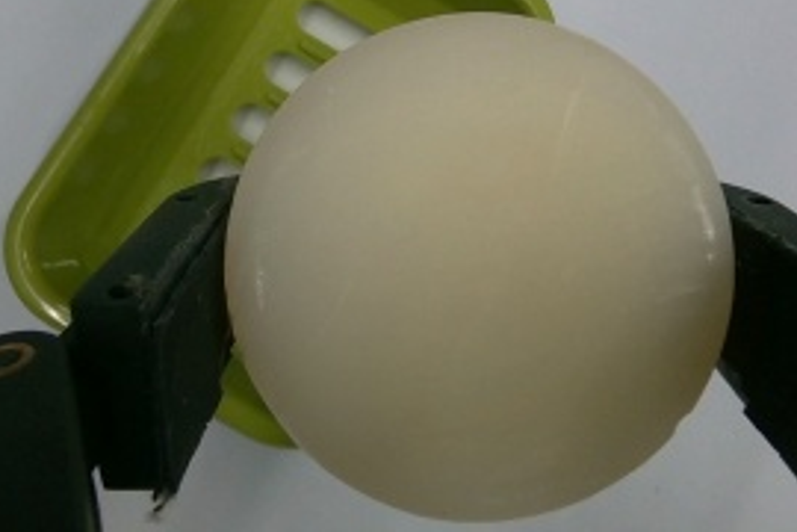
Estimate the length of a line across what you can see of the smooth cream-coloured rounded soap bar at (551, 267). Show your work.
Physical span ≈ 6.2 cm
Opposite edges: (228, 267), (730, 267)
Span in the image = 730 - 228 = 502 px
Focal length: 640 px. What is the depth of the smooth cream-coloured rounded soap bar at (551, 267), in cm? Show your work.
Distance = focal length × physical span / span in the image = 640 × 6.2 / 502 = 7.9 cm
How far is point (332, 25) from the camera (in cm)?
18.8
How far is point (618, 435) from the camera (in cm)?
7.6
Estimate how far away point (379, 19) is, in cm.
18.8
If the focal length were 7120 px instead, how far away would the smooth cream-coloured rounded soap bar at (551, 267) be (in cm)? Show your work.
Distance = focal length × physical span / span in the image = 7120 × 6.2 / 502 = 87.9 cm
